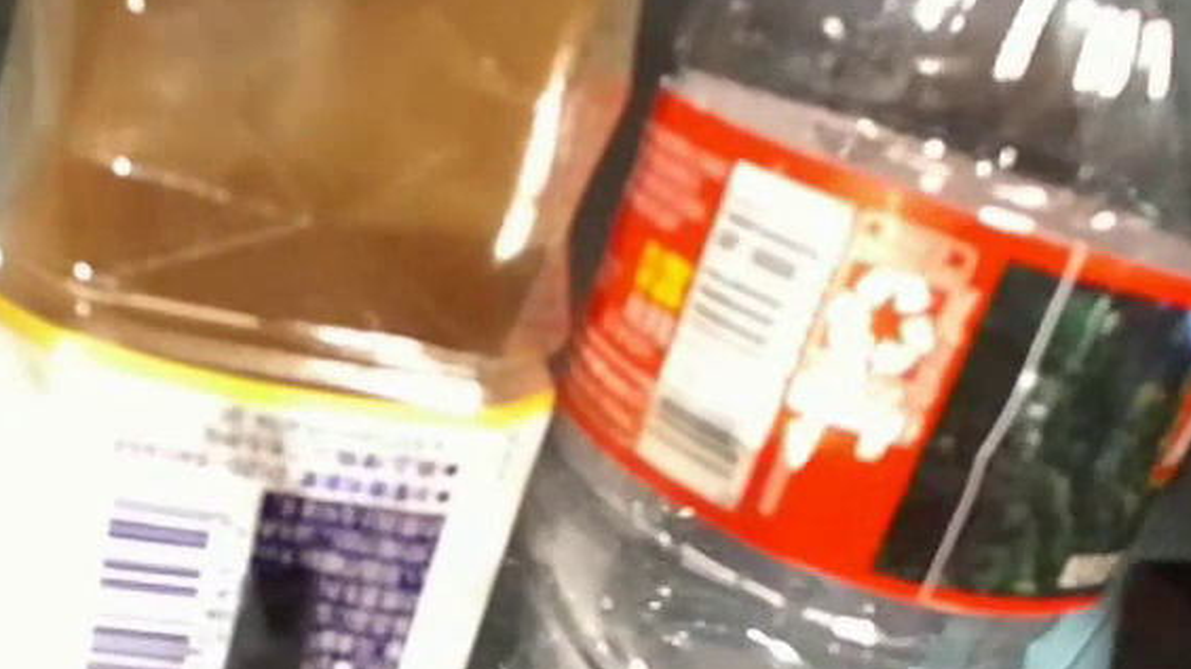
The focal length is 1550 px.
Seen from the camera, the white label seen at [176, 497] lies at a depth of 15.1 centimeters.
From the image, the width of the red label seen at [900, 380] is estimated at 3.7 centimeters.
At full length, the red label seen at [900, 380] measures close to 6.2 centimeters.
